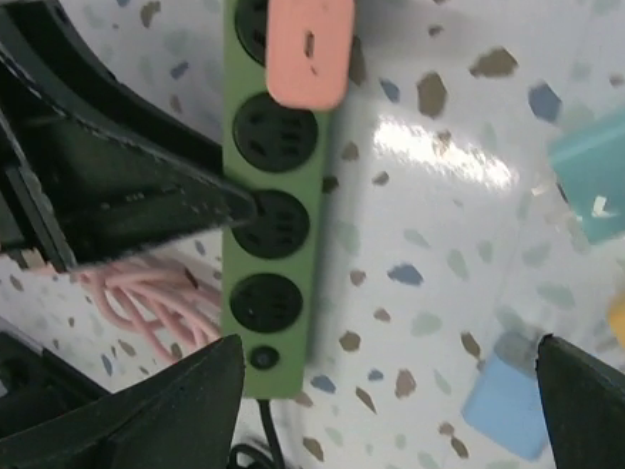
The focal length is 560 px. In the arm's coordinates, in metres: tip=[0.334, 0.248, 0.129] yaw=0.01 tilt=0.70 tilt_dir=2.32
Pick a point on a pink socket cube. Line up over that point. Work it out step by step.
Pink socket cube: at (312, 6)
Where the gripper would land: (524, 235)
Offset right in the image ≈ -0.057 m
Offset up in the image ≈ 0.088 m
Image right, in the arm's axes = (cos(yaw), sin(yaw)) = (cos(0.01), sin(0.01)) = (1.000, 0.010)
Image up, in the arm's axes = (-sin(yaw), cos(yaw)) = (-0.010, 1.000)
Move = offset right × image right + offset up × image up = -0.057 × (1.000, 0.010) + 0.088 × (-0.010, 1.000) = (-0.058, 0.087) m
New position = tip + move = (0.334, 0.248) + (-0.058, 0.087) = (0.276, 0.335) m
Distance to move = √((-0.058)² + 0.087²) = 0.105 m
Lined up before the move (within 0.02 m)? 0.105 ≥ 0.02, so no
